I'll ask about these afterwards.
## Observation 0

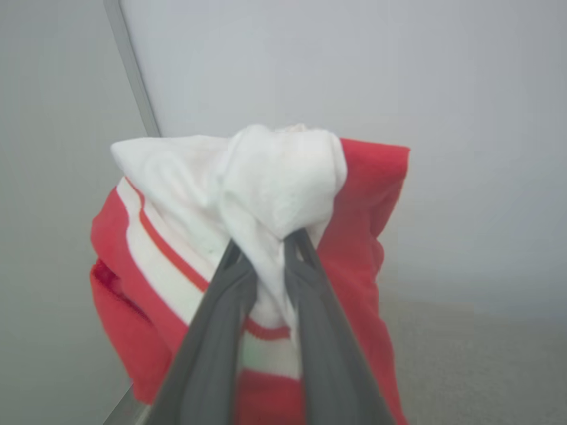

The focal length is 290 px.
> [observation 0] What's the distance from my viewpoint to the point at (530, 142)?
37.0 centimetres
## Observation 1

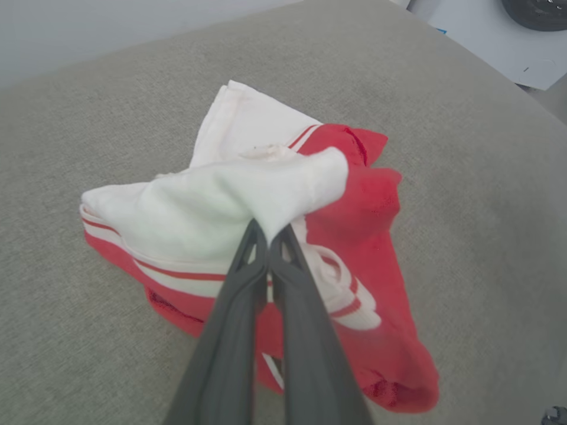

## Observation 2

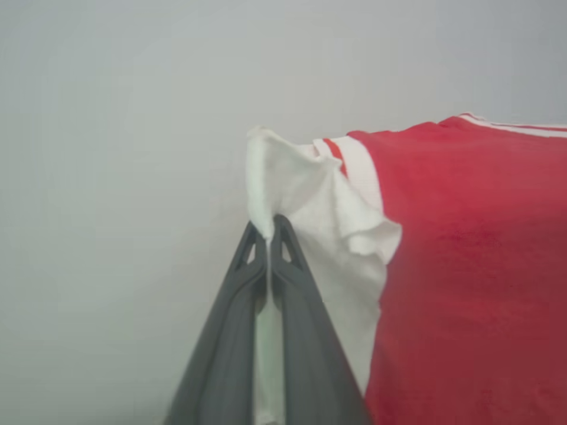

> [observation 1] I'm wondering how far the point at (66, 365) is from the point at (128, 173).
12.6 centimetres
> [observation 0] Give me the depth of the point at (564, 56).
31.3 centimetres
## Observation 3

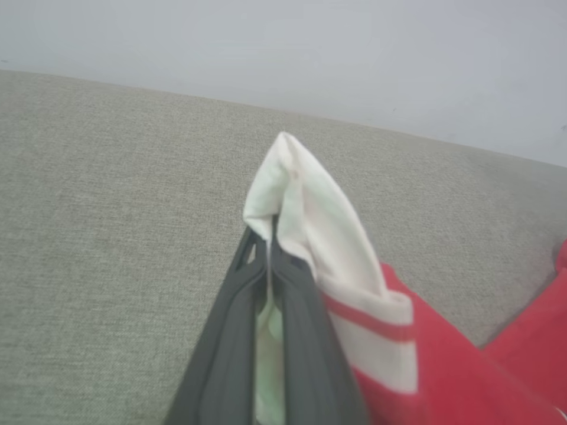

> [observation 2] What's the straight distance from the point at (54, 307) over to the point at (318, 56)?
49.4 centimetres
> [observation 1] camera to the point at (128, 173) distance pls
21.2 centimetres
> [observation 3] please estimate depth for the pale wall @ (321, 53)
46.9 centimetres
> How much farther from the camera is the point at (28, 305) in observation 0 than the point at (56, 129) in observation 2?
9.8 centimetres
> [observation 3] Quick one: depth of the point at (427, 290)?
19.6 centimetres
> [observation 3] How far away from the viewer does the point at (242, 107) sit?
33.6 centimetres
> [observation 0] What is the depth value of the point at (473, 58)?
35.0 centimetres
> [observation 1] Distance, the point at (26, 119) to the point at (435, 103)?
40.3 centimetres
